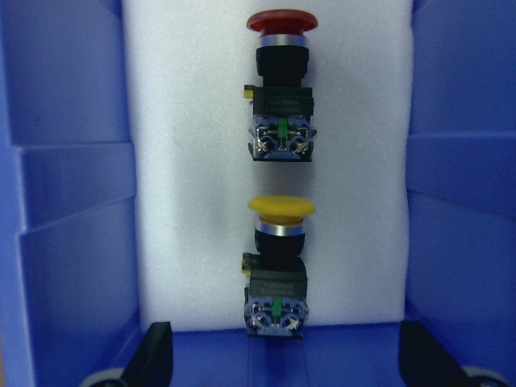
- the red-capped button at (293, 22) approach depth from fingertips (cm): 4.6
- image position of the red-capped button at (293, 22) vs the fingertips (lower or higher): higher
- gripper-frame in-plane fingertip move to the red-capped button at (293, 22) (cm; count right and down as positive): (0.4, -14.1)
